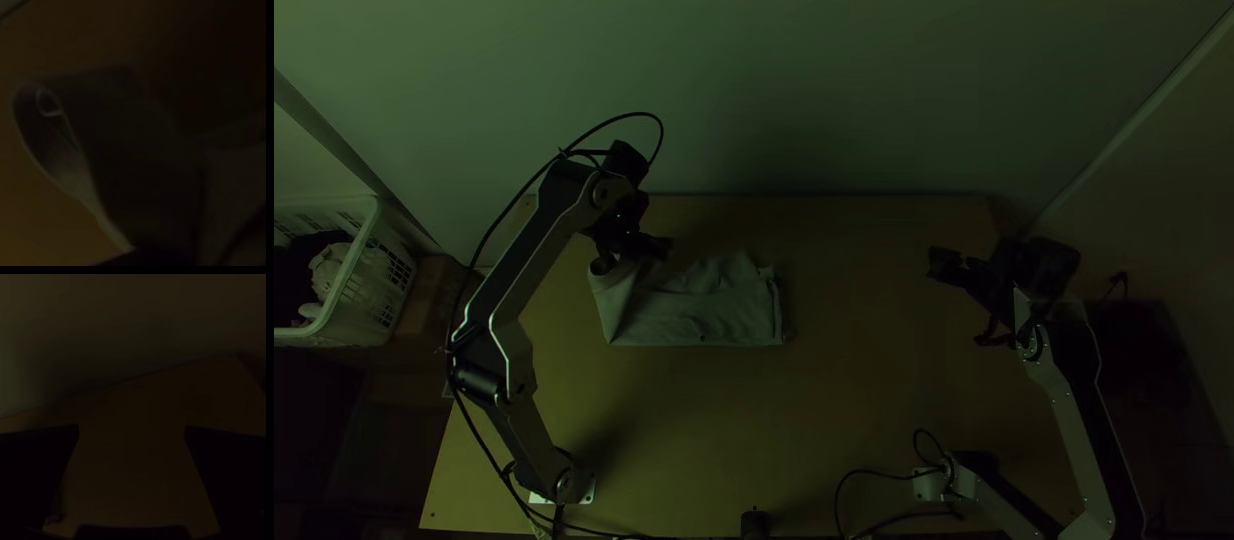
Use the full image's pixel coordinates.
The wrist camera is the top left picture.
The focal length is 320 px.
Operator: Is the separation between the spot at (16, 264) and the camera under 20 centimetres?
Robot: Nope.
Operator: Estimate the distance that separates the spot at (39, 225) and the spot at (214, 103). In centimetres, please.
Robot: 22.4
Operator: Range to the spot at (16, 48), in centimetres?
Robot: 37.5
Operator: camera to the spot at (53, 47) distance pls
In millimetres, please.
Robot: 354
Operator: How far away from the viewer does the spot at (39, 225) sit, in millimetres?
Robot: 337
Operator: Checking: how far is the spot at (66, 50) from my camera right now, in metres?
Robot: 0.347
